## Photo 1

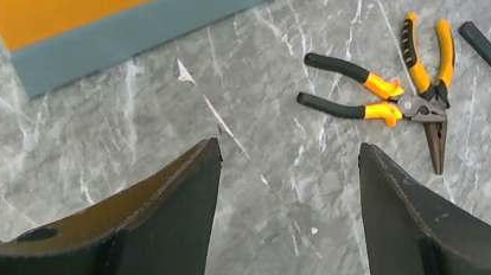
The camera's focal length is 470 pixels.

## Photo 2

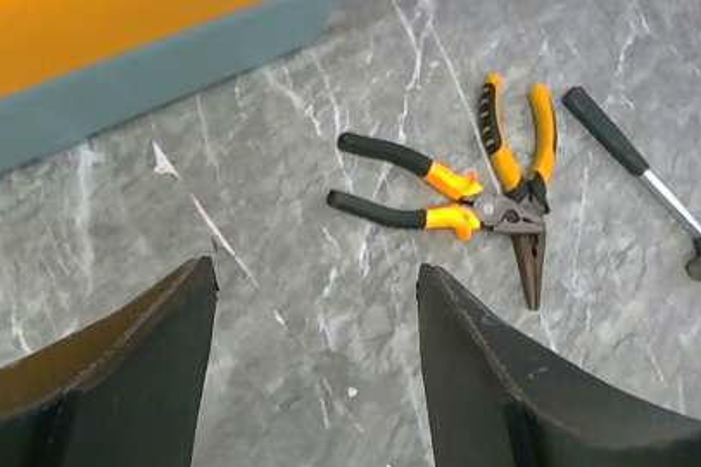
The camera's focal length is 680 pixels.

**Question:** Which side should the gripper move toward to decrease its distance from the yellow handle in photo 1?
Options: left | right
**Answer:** right

